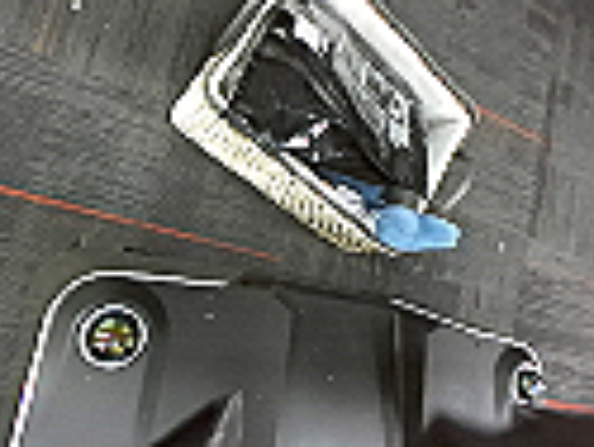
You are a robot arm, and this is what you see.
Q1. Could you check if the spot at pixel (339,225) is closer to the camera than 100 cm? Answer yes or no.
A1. yes

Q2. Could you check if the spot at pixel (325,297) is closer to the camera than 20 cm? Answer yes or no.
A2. no

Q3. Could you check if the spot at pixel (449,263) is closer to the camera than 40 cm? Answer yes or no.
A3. no

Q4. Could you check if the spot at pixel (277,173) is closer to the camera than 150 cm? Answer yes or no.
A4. yes

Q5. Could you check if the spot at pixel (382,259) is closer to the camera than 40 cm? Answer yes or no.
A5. no

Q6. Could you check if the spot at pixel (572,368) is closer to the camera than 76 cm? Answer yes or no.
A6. no

